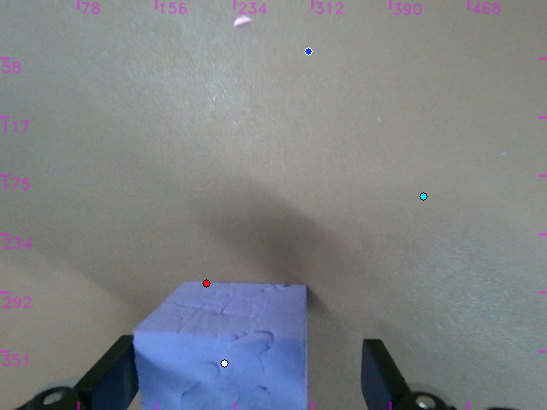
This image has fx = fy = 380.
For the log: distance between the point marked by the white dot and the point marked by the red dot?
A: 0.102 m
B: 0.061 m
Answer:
B: 0.061 m
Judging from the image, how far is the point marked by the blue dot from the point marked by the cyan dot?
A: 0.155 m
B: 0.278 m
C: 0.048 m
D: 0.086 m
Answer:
D: 0.086 m
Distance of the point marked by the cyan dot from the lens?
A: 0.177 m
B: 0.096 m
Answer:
A: 0.177 m
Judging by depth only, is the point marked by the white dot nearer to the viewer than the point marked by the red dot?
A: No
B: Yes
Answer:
B: Yes
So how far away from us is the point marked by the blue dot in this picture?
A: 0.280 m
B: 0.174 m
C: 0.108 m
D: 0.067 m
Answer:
B: 0.174 m
